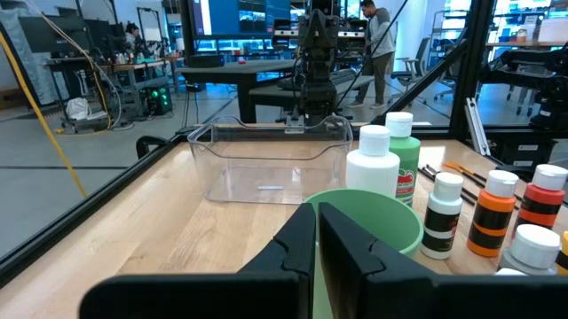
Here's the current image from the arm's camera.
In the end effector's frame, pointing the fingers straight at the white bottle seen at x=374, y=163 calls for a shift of 6.9 centimetres to the right and 3.4 centimetres down.
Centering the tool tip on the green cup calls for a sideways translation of 6.9 centimetres to the right.
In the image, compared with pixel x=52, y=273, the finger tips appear higher.
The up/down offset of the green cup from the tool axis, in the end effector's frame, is 6.2 centimetres down.
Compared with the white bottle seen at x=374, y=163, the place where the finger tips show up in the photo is lower.
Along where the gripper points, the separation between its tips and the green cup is 9.7 centimetres.
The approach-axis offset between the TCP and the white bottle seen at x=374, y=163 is 14.8 centimetres.
